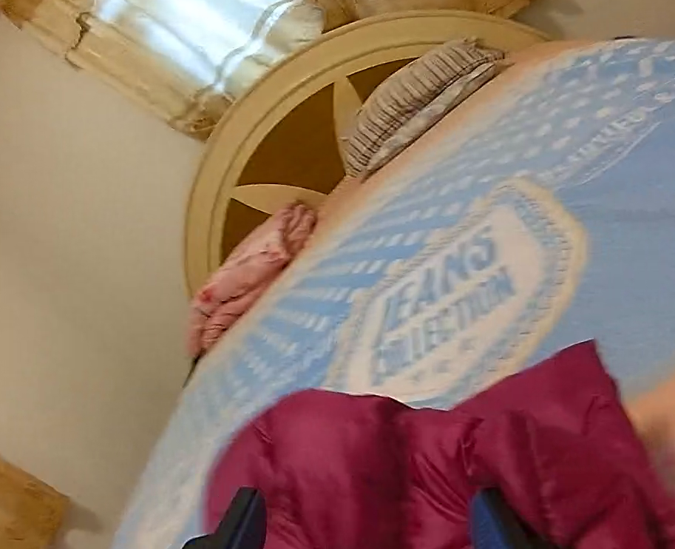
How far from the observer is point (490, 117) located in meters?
0.89

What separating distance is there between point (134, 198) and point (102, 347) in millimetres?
876

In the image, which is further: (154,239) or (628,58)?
(154,239)

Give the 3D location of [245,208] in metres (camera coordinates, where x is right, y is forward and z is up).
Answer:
(-0.385, 1.879, 0.287)

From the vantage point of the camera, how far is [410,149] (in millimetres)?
1300

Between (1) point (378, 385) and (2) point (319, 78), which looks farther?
(2) point (319, 78)

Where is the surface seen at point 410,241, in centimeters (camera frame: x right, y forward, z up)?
(10.8, 67.7, 5.1)

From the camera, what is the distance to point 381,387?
42.9 cm

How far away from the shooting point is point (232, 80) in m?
1.72

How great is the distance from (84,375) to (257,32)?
1816 millimetres

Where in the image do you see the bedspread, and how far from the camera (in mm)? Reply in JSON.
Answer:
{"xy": [657, 226], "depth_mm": 280}

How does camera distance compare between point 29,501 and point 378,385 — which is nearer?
point 378,385

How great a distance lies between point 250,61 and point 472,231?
1.49 meters

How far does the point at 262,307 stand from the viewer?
4.070 ft

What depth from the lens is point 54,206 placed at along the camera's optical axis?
2.07 meters

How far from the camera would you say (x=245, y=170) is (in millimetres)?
1808

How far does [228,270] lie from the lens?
4.670 ft

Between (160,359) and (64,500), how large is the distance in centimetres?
101.3
